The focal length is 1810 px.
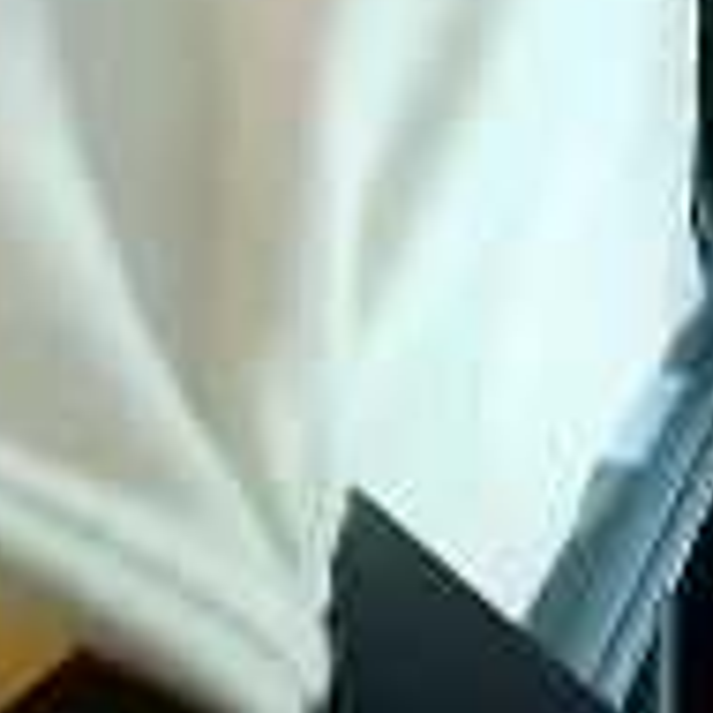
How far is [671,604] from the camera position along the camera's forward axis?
0.846m

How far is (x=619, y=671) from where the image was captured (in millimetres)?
784

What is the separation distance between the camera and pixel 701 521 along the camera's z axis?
34.37 inches

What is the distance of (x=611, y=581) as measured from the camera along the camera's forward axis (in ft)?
2.682

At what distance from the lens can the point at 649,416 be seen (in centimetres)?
91.4
